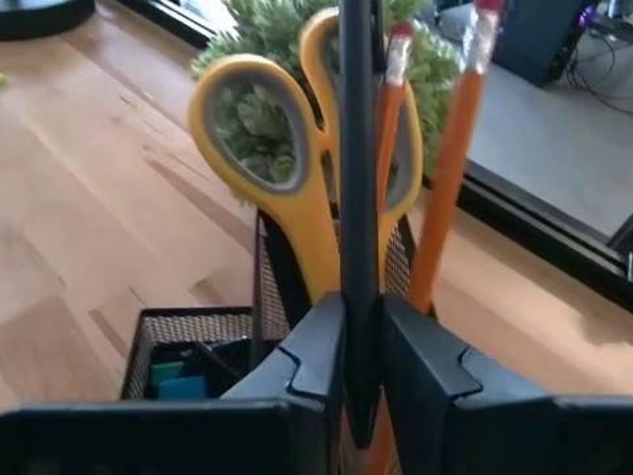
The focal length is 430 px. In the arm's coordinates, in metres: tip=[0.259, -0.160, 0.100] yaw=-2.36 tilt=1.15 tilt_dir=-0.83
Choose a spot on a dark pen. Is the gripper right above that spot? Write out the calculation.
Dark pen: pixel (355, 158)
Going straight down, the gripper lands at: (365, 311)
Gap right in the picture ≈ -0.005 m
Gap up in the picture ≈ 0.026 m
Picture right, in the arm's axes = (cos(yaw), sin(yaw)) = (cos(-2.36), sin(-2.36)) = (-0.710, -0.704)
Picture up, in the arm's axes = (-sin(yaw), cos(yaw)) = (0.704, -0.710)
Move = gap right × picture right + gap up × picture up = -0.005 × (-0.710, -0.704) + 0.026 × (0.704, -0.710) = (0.022, -0.015) m
Target = tip + move = (0.259, -0.160) + (0.022, -0.015) = (0.281, -0.175) m
Distance to move = √(0.022² + (-0.015)²) = 0.027 m
Lined up (within 0.02 m)? 0.027 ≥ 0.02, so no
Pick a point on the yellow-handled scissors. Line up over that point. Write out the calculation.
Yellow-handled scissors: pixel (277, 147)
Going straight down, the gripper lands at: (365, 311)
Gap right in the picture ≈ -0.030 m
Gap up in the picture ≈ 0.114 m
Picture right, in the arm's axes = (cos(yaw), sin(yaw)) = (cos(-2.36), sin(-2.36)) = (-0.710, -0.704)
Picture up, in the arm's axes = (-sin(yaw), cos(yaw)) = (0.704, -0.710)
Move = gap right × picture right + gap up × picture up = -0.030 × (-0.710, -0.704) + 0.114 × (0.704, -0.710) = (0.102, -0.060) m
Target = tip + move = (0.259, -0.160) + (0.102, -0.060) = (0.361, -0.220) m
Distance to move = √(0.102² + (-0.060)²) = 0.118 m
Lined up before the move (within 0.02 m)? 0.118 ≥ 0.02, so no
